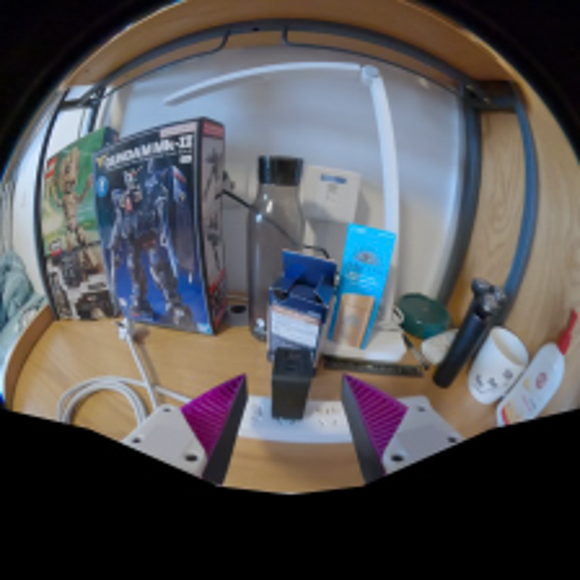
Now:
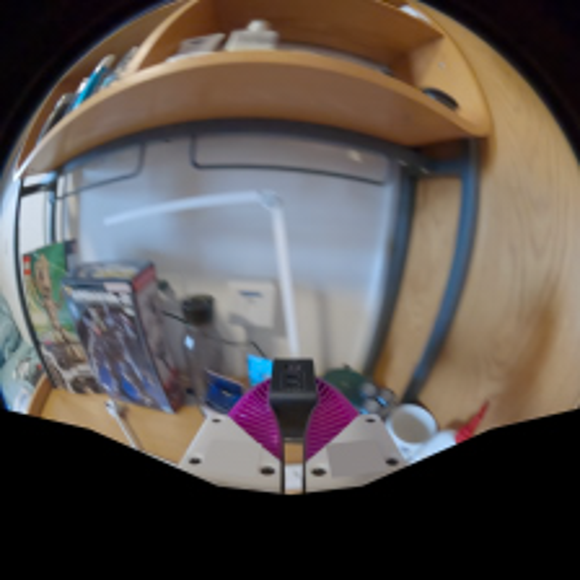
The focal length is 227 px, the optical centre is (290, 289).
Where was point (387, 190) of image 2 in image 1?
[455, 116]
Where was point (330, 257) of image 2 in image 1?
[410, 164]
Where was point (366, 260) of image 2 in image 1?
[443, 176]
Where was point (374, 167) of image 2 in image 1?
[440, 97]
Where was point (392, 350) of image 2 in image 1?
[470, 277]
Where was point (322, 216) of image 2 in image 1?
[401, 123]
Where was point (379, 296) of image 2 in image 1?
[456, 216]
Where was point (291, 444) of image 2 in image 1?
[376, 375]
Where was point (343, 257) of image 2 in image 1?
[422, 167]
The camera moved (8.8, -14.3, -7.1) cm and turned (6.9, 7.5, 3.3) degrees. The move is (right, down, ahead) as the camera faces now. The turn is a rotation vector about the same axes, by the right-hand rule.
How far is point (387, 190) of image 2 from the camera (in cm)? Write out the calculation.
In image 1: (455, 116)
Lens distortion: too large to triangulate
Depth by eye ~ 42.8 cm
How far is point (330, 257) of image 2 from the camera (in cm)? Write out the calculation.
In image 1: (410, 164)
Lens distortion: too large to triangulate
Depth by eye ~ 46.7 cm
